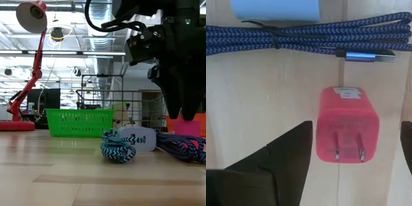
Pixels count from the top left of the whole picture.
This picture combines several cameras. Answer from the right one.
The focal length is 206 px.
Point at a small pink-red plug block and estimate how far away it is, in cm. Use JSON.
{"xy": [348, 127], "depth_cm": 10.9}
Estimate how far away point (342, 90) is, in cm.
13.6
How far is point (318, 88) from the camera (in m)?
0.143
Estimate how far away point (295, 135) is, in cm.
8.4
